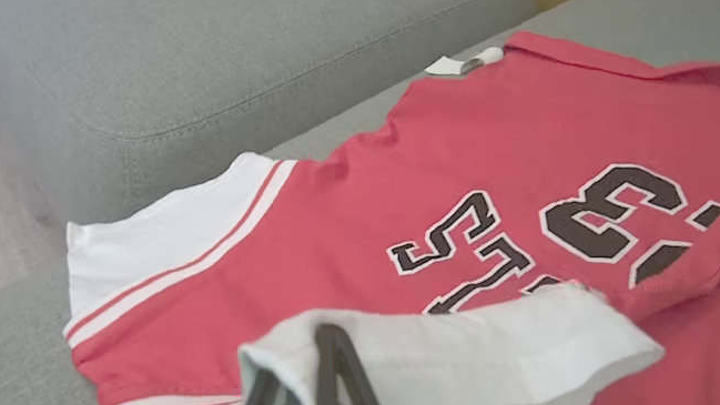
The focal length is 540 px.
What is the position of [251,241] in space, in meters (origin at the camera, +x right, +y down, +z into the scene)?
(-0.056, 0.020, 0.276)

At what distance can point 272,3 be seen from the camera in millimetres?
562

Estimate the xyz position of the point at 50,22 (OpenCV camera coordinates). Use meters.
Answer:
(-0.326, -0.190, 0.575)

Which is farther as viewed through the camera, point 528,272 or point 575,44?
point 575,44

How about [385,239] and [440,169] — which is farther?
[440,169]

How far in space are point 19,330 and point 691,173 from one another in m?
0.353

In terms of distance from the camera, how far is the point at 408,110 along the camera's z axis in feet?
1.196

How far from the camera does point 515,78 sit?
396mm

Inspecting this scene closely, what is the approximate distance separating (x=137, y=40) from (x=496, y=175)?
0.378 m

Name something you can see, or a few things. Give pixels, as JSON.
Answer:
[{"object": "white sleeve", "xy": [485, 373]}]

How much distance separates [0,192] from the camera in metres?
0.911

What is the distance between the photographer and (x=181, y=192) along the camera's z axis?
0.322 meters

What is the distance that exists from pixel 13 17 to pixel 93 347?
0.553 metres

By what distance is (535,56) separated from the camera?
424 millimetres

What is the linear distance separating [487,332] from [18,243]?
875 mm

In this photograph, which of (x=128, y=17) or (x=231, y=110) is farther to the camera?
(x=128, y=17)

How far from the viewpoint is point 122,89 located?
0.476 m

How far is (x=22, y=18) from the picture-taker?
604 millimetres
